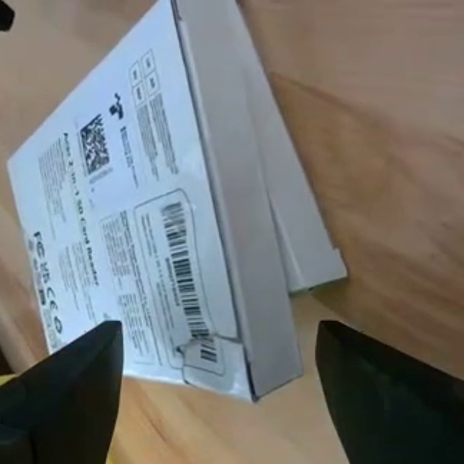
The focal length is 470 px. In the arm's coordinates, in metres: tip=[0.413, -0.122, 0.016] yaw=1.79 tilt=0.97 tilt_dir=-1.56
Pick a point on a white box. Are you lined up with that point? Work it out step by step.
White box: at (172, 226)
Where the gripper would land, going straight down: (223, 342)
Error right in the image ≈ -0.005 m
Error up in the image ≈ 0.028 m
Image right, in the arm's axes = (cos(yaw), sin(yaw)) = (cos(1.79), sin(1.79)) = (-0.217, 0.976)
Image up, in the arm's axes = (-sin(yaw), cos(yaw)) = (-0.976, -0.217)
Move = error right × image right + error up × image up = -0.005 × (-0.217, 0.976) + 0.028 × (-0.976, -0.217) = (-0.026, -0.011) m
Goal = tip + move = (0.413, -0.122) + (-0.026, -0.011) = (0.387, -0.133) m
Length of the move = √((-0.026)² + (-0.011)²) = 0.028 m
Lined up (within 0.02 m)? 0.028 ≥ 0.02, so no
